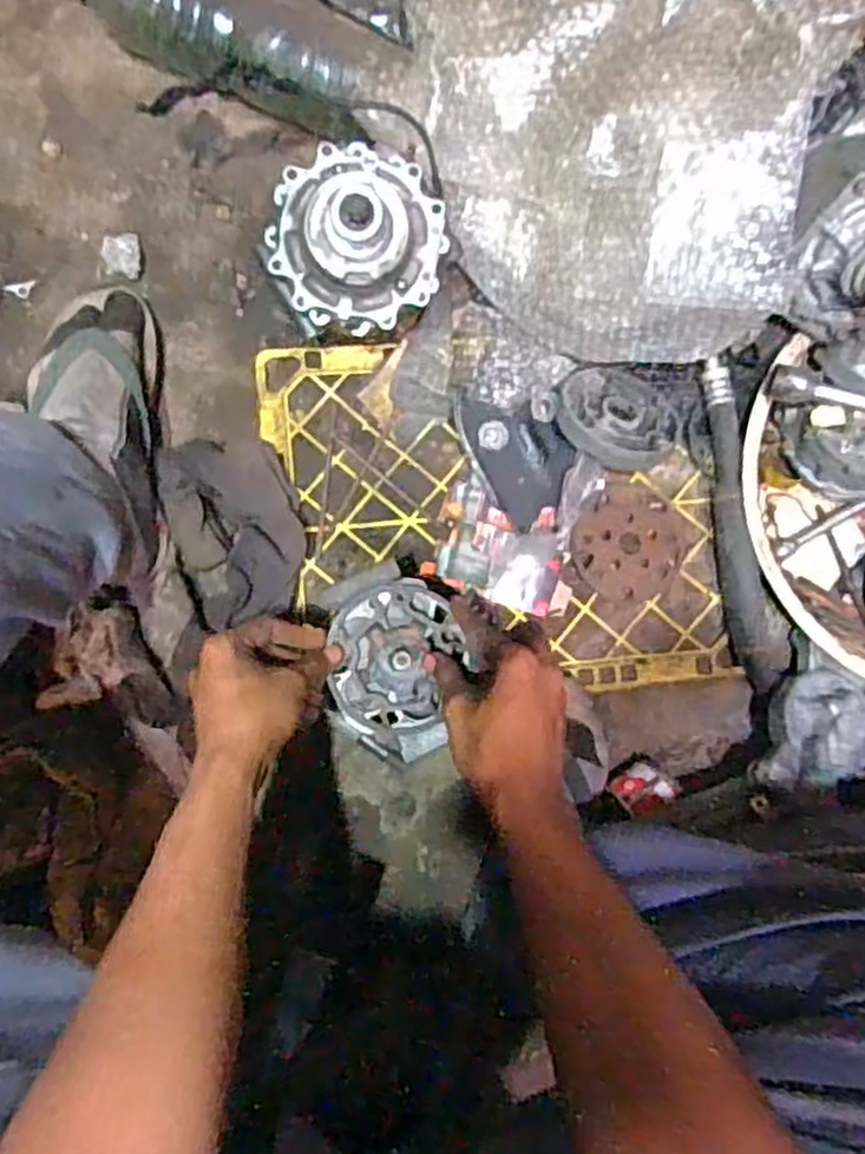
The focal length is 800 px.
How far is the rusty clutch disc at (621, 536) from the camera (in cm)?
72.3
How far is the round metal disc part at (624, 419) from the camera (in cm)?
68.9
